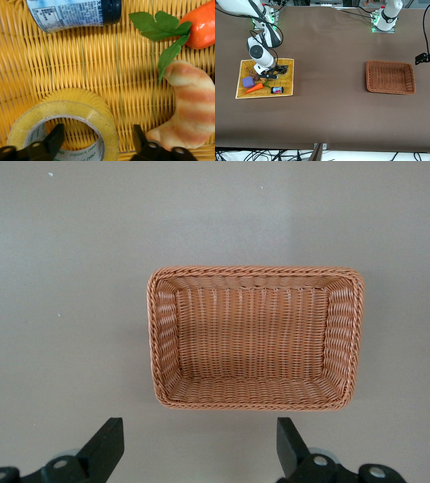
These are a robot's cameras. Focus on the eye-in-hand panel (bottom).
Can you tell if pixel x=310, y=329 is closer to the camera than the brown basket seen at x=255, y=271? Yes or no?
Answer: No.
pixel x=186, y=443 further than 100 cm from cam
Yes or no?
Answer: No.
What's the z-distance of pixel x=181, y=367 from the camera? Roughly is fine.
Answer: About 50 cm.
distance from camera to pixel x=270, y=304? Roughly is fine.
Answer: About 47 cm.
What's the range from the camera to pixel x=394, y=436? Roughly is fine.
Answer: About 52 cm.
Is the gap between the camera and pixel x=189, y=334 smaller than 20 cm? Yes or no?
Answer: No.
